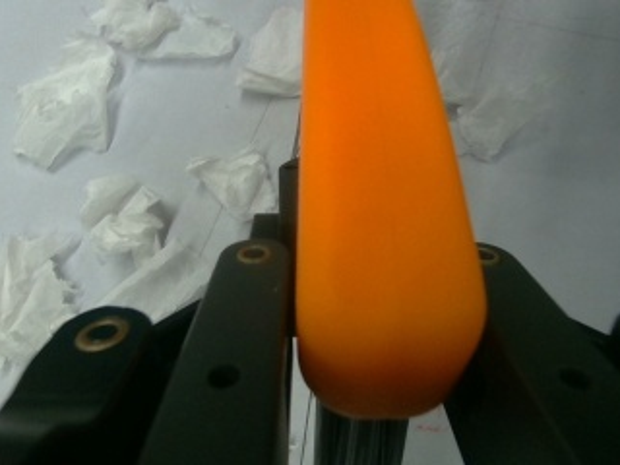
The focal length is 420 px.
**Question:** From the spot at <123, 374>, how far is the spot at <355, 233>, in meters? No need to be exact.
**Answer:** Approximately 0.04 meters.

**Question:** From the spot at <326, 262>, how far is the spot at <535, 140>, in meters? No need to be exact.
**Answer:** Approximately 0.16 meters.

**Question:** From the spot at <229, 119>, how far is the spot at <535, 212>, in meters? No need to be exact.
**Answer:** Approximately 0.15 meters.

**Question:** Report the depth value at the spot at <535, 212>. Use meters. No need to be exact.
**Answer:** Approximately 0.17 meters.

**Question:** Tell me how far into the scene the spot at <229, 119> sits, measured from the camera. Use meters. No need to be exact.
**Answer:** Approximately 0.21 meters.

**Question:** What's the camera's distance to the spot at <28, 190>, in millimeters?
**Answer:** Approximately 212 millimeters.

